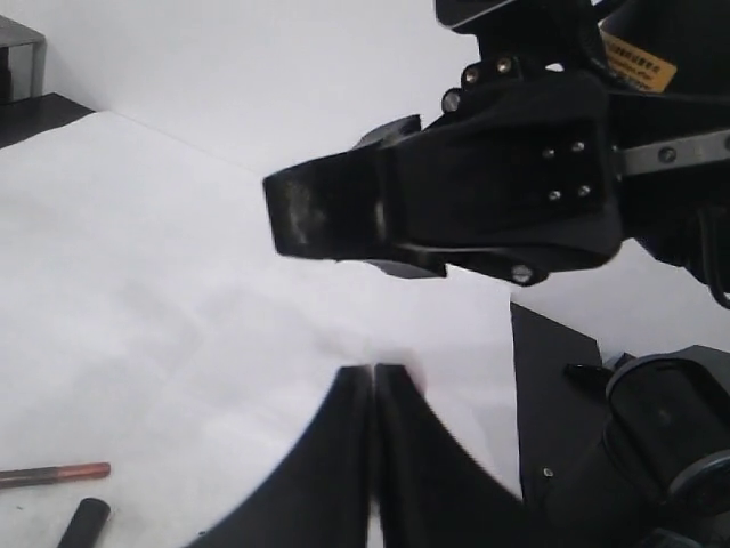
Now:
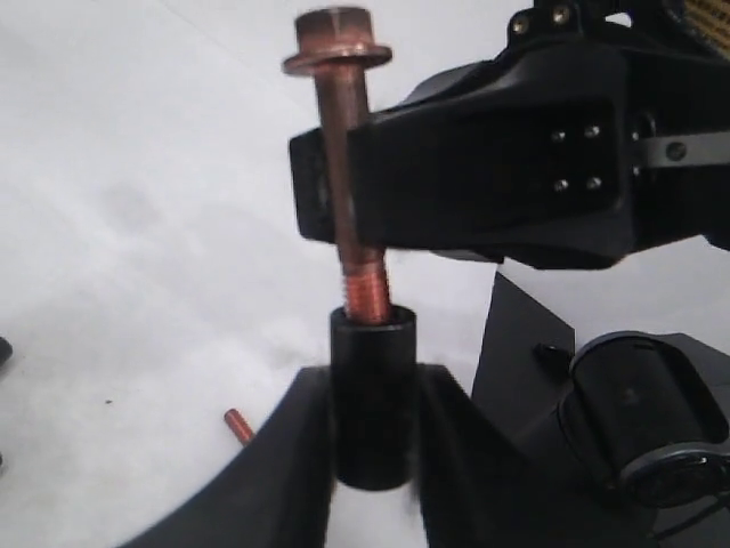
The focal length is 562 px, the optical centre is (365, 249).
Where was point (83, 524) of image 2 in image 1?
out of view
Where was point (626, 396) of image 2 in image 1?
[660, 417]
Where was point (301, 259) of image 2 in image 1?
[335, 335]
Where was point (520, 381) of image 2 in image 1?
[558, 406]
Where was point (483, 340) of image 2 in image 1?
[515, 373]
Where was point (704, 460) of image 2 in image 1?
out of view
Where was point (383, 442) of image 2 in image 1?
moved
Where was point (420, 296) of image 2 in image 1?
[448, 343]
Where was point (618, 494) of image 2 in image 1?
[672, 508]
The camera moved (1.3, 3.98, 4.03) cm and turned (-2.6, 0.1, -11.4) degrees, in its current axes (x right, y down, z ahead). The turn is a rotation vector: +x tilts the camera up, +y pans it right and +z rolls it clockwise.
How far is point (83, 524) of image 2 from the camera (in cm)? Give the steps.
Same point in image 1: out of view, so can't triangulate
Depth by eye ≈ 26.4 cm
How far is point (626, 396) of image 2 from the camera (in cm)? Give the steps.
Same point in image 1: (660, 417)
Lens distortion: small
With the camera's turn undone = (660, 417) rotated by (2.6, -0.1, 11.4) degrees = (619, 443)
Disparity in y = 443 - 396 = 47 px
Pixels from centre = 443 - 249 = 194 px
Depth = (focal length · move down - pixels from centre · move ahead) / disparity = (562 · 3.98 - 194 · 4.03) / 47 = (2236.76 - 781.82) / 47 = 1454.94 / 47 = 31.0 cm
